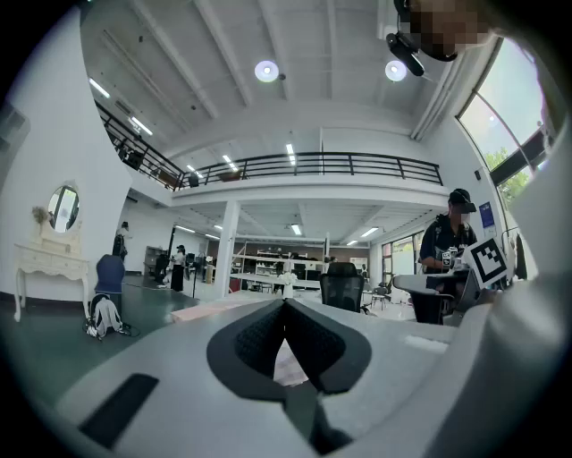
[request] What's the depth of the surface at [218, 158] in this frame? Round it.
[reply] 595 centimetres
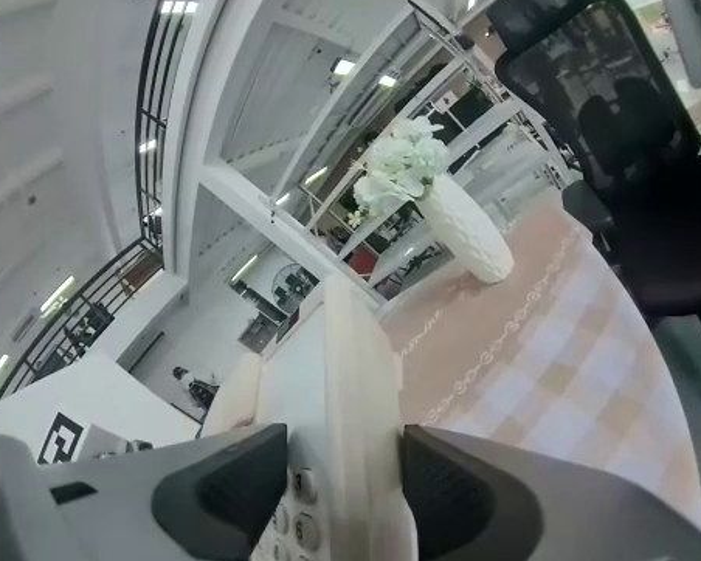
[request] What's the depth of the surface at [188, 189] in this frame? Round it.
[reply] 214 centimetres
